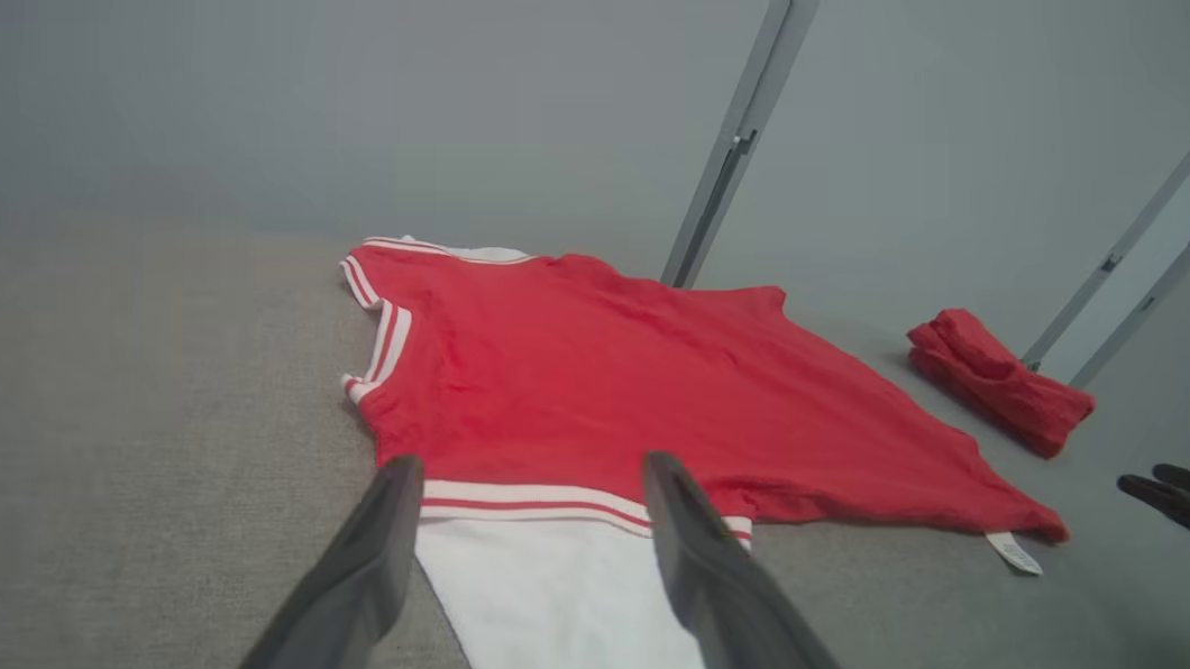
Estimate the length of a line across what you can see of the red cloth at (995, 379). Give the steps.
True size ≈ 5.1 cm
Opposite edges: (976, 407), (1012, 355)
Size in the image = √((1012 - 976)² + (407 - 355)²) = 63 px
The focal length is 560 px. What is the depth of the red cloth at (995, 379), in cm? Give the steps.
Depth = focal length · true size / size in the image = 560 · 5.1 / 63 = 45.3 cm
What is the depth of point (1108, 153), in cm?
96.3
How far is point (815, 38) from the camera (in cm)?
73.3
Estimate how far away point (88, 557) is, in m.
0.174
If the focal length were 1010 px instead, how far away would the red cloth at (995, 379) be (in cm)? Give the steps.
Depth = focal length · true size / size in the image = 1010 · 5.1 / 63 = 81.8 cm
